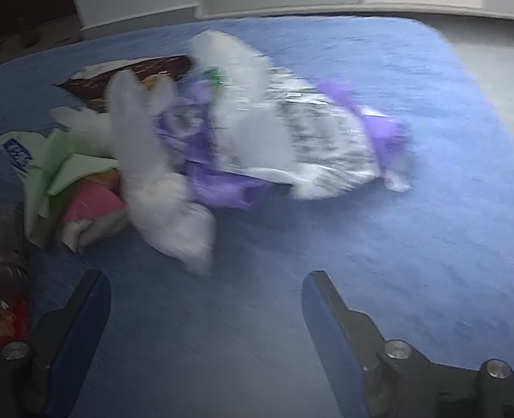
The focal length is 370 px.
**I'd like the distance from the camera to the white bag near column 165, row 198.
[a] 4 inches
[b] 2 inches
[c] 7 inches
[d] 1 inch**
c

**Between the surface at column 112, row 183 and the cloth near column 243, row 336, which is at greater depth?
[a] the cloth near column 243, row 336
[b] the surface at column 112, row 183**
b

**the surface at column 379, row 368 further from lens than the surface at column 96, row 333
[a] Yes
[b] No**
b

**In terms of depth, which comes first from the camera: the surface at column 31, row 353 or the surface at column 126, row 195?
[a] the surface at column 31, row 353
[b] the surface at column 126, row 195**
a

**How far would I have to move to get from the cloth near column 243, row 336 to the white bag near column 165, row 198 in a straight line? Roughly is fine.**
3 inches

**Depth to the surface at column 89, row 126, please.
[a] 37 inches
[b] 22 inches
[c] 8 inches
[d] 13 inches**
c

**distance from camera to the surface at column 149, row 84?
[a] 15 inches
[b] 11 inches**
b

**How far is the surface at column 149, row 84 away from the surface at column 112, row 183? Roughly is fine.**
5 inches

